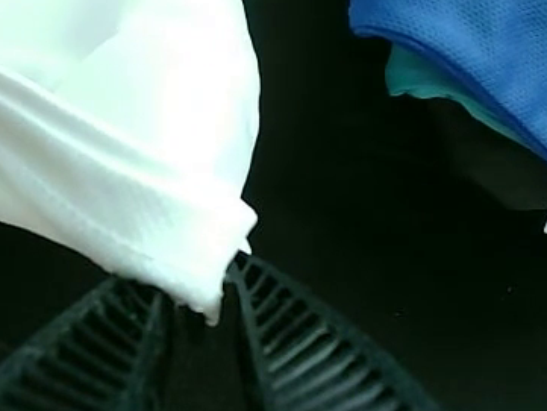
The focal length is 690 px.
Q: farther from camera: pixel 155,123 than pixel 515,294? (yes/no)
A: no
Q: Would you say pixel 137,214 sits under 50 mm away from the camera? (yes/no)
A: no
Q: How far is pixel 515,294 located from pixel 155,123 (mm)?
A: Estimated: 208 mm.
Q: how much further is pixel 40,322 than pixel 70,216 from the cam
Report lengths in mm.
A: About 111 mm further away.
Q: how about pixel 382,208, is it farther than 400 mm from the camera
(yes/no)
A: no
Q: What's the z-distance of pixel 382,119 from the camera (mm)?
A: About 277 mm from the camera.
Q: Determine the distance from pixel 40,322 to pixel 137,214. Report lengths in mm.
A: Roughly 132 mm in a straight line.
